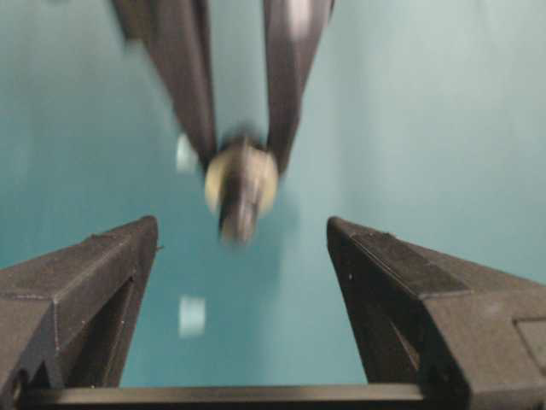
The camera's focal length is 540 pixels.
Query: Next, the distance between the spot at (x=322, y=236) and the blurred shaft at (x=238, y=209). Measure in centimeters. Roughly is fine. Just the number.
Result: 11
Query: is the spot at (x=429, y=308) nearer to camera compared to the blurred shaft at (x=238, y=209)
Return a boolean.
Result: true
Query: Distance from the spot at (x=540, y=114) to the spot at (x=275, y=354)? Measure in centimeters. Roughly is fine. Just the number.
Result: 19
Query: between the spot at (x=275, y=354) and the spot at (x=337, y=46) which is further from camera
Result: spot at (x=337, y=46)
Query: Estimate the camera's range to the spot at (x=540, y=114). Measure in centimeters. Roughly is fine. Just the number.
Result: 29
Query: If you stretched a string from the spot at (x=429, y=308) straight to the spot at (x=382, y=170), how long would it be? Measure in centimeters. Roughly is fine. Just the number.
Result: 20
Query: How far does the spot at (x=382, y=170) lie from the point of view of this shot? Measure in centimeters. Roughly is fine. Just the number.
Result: 27
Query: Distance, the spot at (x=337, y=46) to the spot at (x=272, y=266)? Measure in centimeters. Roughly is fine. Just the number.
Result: 13
